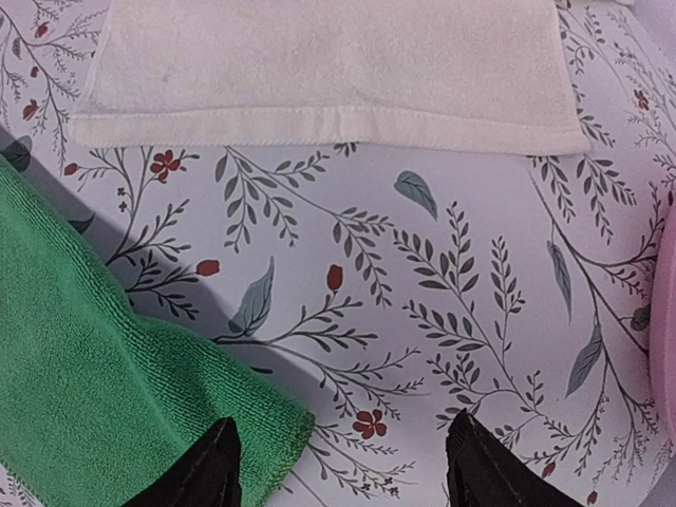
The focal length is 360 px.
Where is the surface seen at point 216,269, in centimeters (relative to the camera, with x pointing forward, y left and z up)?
(13.6, 4.9, -0.7)

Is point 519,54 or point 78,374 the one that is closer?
point 78,374

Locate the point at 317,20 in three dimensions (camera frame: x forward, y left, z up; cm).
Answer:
(14.1, 1.0, 10.5)

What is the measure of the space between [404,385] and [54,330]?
156 mm

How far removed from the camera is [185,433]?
11.5 centimetres

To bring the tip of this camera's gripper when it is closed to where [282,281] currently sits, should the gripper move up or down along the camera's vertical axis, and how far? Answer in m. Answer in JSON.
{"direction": "up", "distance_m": 0.041}

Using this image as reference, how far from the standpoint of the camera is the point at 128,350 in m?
0.111

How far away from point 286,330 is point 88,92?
145 millimetres

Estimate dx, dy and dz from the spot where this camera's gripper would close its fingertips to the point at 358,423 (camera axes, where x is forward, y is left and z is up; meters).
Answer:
(0.044, -0.006, -0.019)

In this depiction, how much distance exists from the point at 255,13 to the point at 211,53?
0.094ft

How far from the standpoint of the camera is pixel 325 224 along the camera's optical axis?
0.140 metres

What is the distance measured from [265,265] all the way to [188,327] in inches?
1.61

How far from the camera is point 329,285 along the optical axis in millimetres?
139

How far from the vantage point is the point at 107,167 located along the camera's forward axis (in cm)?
13.3

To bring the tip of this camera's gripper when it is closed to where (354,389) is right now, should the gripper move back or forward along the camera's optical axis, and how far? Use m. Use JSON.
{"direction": "forward", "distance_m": 0.045}

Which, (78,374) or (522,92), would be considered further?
(522,92)

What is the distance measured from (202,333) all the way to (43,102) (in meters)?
0.146

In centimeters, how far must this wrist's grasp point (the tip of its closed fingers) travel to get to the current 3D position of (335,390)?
4.4

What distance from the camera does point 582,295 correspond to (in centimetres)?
14.9

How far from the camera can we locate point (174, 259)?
0.134 m

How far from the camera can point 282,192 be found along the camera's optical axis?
5.47 inches

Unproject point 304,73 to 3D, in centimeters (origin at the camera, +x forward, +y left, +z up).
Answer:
(13.9, 1.5, 7.5)

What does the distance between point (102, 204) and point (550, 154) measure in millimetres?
203

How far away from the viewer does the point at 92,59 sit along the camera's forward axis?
0.434ft
